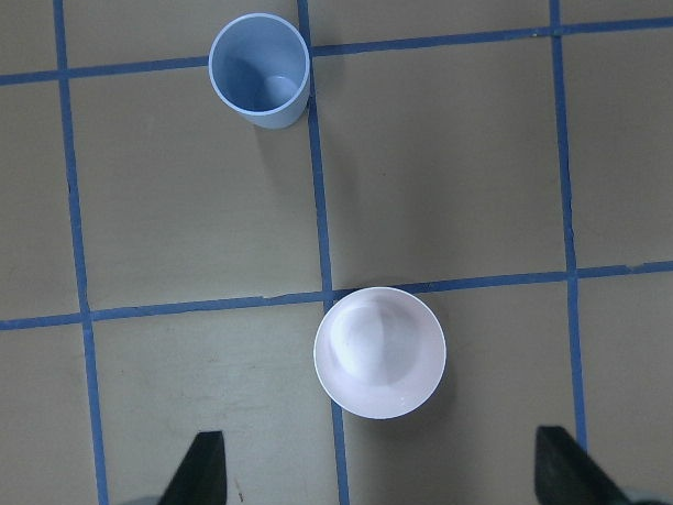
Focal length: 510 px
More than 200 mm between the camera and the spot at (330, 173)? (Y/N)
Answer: Y.
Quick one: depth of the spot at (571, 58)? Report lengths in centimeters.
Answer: It's 49.7 cm away.
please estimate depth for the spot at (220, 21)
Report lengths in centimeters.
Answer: Estimated at 50.1 cm.
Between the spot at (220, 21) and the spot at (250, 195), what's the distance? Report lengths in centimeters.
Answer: ~17.2 cm
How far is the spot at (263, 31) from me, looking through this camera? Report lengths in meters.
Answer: Depth: 0.422 m.
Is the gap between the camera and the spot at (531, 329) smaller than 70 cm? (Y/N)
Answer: Y.
